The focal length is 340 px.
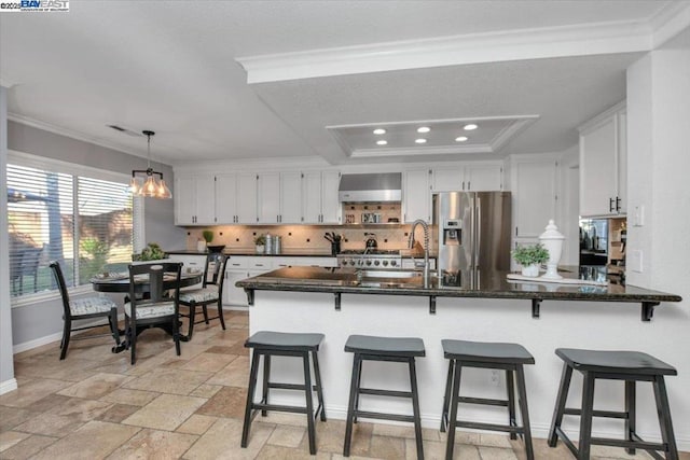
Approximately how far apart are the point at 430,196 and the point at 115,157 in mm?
4543

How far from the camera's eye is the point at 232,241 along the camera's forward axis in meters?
6.05

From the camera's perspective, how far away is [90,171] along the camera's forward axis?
436 centimetres

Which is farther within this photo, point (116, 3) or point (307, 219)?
point (307, 219)

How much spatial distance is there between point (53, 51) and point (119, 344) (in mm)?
2794

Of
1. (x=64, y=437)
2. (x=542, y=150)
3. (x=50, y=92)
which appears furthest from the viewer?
(x=542, y=150)

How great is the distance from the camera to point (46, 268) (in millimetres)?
3855

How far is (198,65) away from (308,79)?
81 centimetres

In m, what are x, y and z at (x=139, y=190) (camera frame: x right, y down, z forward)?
(-2.32, -0.45, 3.81)

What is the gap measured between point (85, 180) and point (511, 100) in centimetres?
494

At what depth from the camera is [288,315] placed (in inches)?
95.4

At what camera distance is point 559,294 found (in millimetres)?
1917

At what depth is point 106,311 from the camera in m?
3.57

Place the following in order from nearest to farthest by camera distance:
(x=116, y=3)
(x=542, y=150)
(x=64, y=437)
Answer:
(x=116, y=3)
(x=64, y=437)
(x=542, y=150)

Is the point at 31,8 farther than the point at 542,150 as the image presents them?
No

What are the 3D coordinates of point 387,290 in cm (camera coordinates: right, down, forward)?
(26, 37, 206)

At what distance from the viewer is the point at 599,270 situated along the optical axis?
288 centimetres

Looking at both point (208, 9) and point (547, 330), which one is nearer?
point (208, 9)

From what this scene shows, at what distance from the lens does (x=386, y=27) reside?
1.97m

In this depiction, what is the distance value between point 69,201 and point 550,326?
16.9ft

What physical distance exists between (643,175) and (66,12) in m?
3.45

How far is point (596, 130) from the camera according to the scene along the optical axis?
9.56ft

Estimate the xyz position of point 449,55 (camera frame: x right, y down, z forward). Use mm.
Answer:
(649, -1090, 2109)
